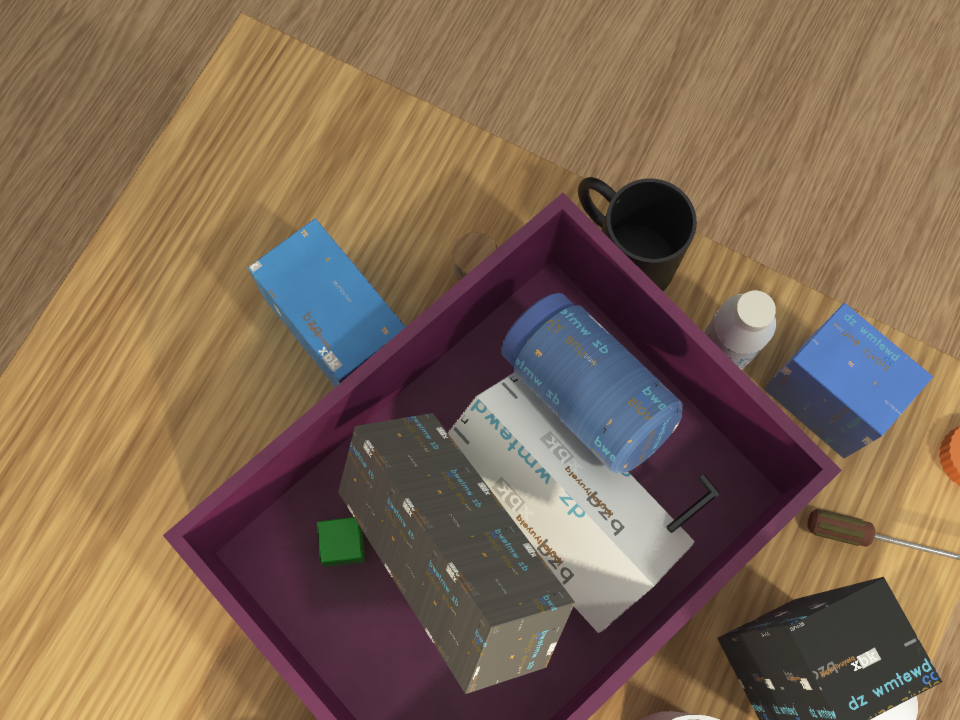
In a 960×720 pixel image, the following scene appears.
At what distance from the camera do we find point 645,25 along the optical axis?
1.937m

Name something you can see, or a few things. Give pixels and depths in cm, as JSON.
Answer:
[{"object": "cube", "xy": [340, 542], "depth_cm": 92.8}, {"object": "screwdriver", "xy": [858, 532], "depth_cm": 94.9}]

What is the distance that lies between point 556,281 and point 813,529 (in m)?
0.300

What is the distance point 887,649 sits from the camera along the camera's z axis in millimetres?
737

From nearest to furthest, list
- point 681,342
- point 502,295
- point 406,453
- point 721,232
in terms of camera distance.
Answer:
point 406,453 → point 681,342 → point 502,295 → point 721,232

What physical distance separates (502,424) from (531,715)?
0.238m

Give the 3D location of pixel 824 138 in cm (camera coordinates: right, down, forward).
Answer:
(55.7, -35.8, 188.6)

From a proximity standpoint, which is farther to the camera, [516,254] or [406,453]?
[516,254]

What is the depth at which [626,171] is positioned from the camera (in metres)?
1.867

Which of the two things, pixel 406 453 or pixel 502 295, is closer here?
pixel 406 453

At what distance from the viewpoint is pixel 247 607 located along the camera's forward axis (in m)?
0.860

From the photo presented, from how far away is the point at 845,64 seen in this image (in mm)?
1922

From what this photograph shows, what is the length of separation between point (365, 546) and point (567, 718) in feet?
0.766

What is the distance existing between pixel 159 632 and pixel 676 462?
0.447 metres

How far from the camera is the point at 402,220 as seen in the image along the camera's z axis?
1040mm

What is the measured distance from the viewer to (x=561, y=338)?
2.873ft

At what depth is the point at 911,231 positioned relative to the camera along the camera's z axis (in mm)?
1845

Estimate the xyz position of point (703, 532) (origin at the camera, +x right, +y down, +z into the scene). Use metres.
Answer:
(0.185, 0.143, 0.966)
